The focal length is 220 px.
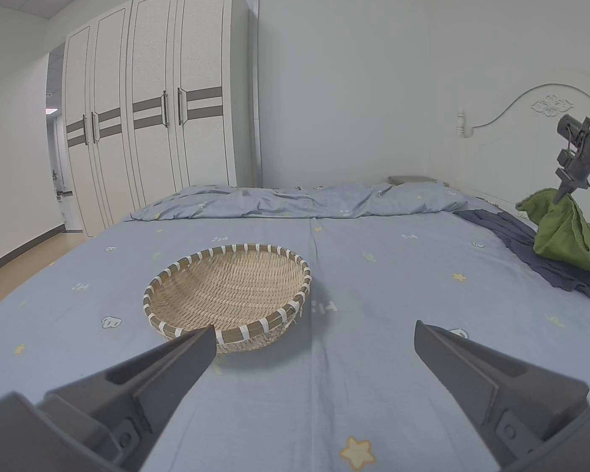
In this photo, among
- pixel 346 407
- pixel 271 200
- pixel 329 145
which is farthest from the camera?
pixel 329 145

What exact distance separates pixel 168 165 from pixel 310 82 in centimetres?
126.2

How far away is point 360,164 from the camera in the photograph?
5.854 ft

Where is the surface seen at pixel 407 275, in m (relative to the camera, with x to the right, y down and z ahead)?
(0.254, 0.093, 0.460)

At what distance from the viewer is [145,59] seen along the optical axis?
1.036 m

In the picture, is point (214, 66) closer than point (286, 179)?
Yes

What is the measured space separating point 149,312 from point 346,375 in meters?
0.279

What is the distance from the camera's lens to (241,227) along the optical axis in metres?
0.781

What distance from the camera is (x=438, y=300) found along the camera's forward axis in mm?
371

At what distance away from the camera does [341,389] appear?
243 millimetres

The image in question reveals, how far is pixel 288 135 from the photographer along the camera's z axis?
1.720 m

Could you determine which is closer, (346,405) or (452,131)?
(346,405)

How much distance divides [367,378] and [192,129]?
4.943 feet

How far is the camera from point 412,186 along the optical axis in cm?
101.3

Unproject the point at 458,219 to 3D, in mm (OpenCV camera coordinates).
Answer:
(669, -61, 758)

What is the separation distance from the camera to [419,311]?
35.3cm

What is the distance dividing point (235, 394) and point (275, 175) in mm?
1777

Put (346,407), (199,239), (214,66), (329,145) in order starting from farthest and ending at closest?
(329,145), (214,66), (199,239), (346,407)

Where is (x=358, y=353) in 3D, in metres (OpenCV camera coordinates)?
(0.091, 0.174, 0.294)

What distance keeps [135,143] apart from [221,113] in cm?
66.7

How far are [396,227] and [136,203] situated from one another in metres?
1.721

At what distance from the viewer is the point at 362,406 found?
0.218 m

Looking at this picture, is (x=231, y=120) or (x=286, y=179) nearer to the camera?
(x=231, y=120)
